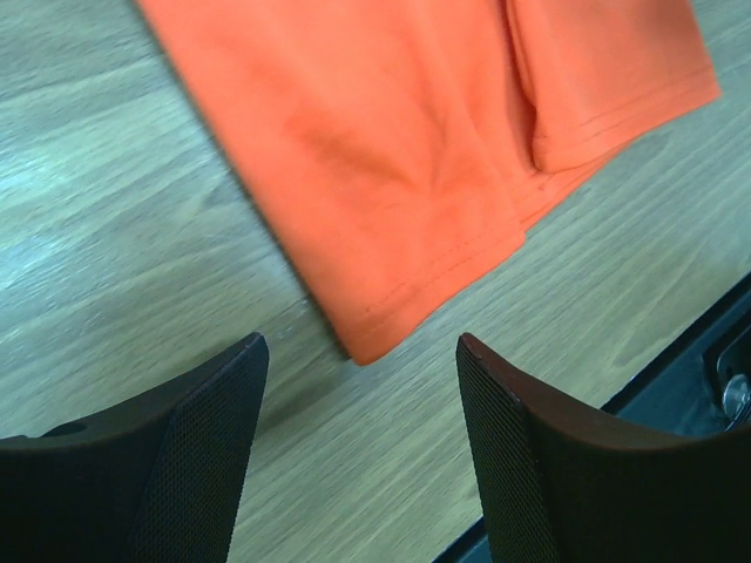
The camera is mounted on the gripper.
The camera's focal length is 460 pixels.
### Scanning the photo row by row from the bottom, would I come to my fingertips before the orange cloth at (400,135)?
yes

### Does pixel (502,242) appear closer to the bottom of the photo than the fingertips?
no

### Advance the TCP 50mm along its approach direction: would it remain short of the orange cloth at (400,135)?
yes

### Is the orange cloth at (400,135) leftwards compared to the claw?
no

